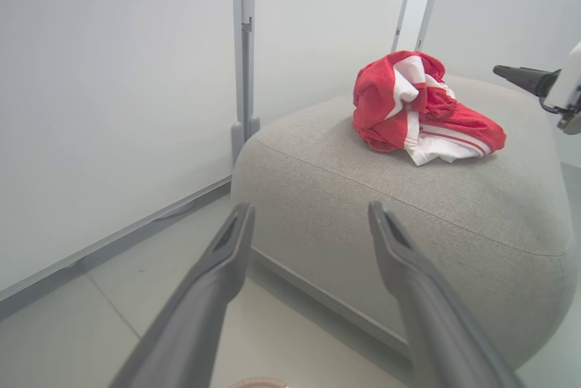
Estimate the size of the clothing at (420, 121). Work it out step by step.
True size ≈ 19.1 cm
Endpoints: (369, 65), (455, 158)
Apparent size = √((455 − 369)² + (158 − 65)²) = 127 px
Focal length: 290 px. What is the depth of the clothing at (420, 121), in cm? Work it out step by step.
Depth = focal length × true size / apparent size = 290 × 19.1 / 127 = 43.6 cm
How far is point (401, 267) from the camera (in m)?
0.08
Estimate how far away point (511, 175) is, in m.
0.44
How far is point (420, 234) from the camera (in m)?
0.38
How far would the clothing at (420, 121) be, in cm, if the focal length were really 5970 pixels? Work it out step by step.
Depth = focal length × true size / apparent size = 5970 × 19.1 / 127 = 897.9 cm
